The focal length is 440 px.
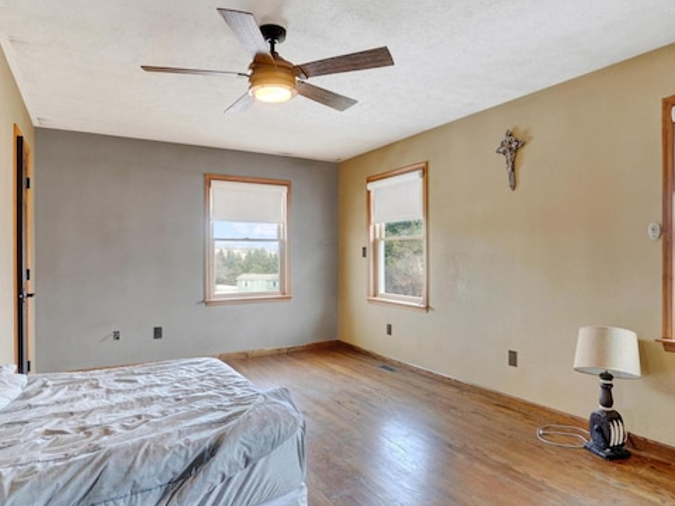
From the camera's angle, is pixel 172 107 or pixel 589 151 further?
pixel 172 107

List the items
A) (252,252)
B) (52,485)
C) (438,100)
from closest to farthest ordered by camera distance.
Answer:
(52,485) < (438,100) < (252,252)

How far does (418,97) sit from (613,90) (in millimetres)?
1447

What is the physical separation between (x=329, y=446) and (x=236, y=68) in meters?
2.73

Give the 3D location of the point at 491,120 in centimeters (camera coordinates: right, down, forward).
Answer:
(142, -123, 392)

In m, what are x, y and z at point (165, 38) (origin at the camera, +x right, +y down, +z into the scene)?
(-1.05, -1.31, 2.68)

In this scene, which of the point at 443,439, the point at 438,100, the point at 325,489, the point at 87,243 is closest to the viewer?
the point at 325,489

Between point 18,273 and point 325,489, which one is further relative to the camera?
point 18,273

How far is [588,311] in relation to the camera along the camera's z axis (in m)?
3.15

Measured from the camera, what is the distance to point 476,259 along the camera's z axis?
4.11m

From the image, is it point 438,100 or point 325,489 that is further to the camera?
point 438,100

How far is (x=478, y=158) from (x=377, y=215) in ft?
5.64

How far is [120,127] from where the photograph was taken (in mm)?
4617

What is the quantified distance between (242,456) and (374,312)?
12.4ft

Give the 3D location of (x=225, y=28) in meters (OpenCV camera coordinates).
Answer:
(-0.64, -1.31, 2.53)

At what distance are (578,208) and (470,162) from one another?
1.22 meters

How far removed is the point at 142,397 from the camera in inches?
94.6

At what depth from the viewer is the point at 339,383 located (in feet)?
14.7

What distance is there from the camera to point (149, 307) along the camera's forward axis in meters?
5.14

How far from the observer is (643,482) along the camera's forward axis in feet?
8.04

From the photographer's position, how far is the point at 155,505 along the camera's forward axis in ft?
5.71

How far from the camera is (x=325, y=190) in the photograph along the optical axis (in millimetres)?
6227

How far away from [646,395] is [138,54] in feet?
13.2
